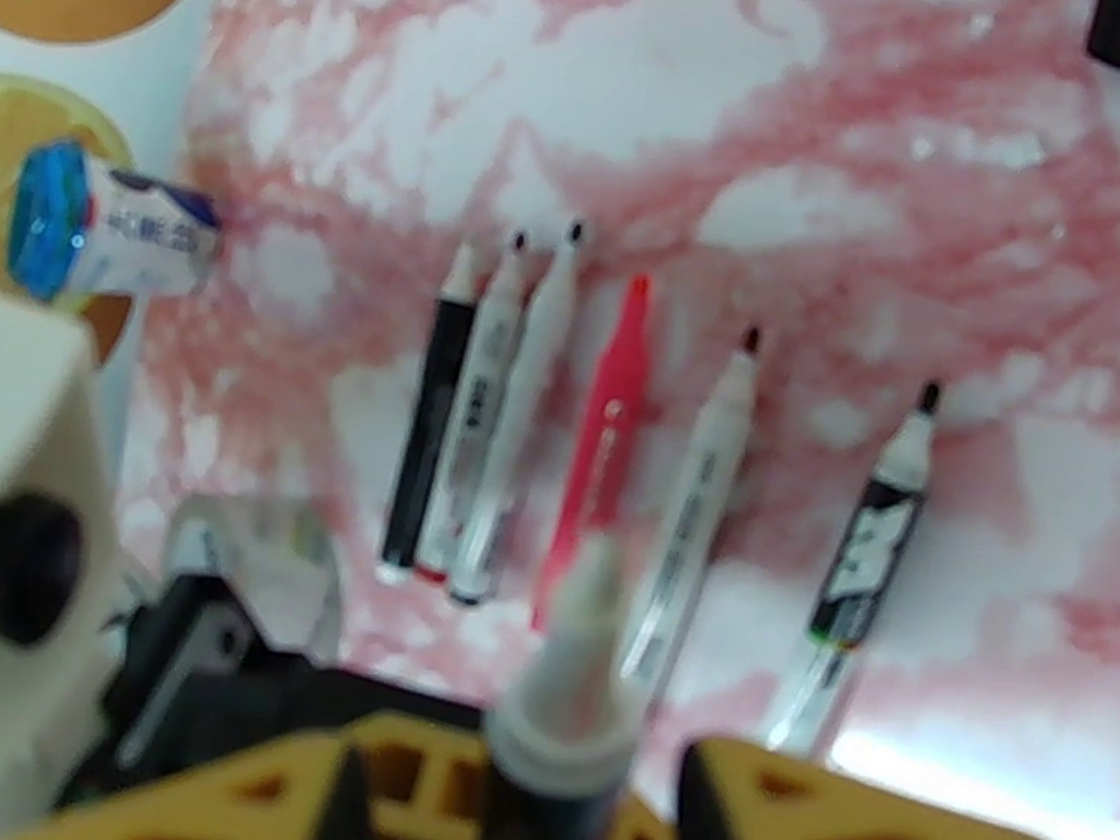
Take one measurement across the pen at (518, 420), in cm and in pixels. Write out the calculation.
Actual size: about 13.6 cm
Endpoints: (465, 603), (576, 223)
Size in pixels = sqrt((576 - 465)^2 + (603 - 223)^2) = 396 px
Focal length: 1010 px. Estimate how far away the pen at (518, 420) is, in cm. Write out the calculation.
Distance from the camera = focal length * actual size / size in pixels = 1010 * 13.6 / 396 = 34.7 cm
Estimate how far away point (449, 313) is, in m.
0.37
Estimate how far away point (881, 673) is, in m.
0.23
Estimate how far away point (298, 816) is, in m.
0.07
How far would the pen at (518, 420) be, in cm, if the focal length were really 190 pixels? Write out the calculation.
Distance from the camera = focal length * actual size / size in pixels = 190 * 13.6 / 396 = 6.5 cm
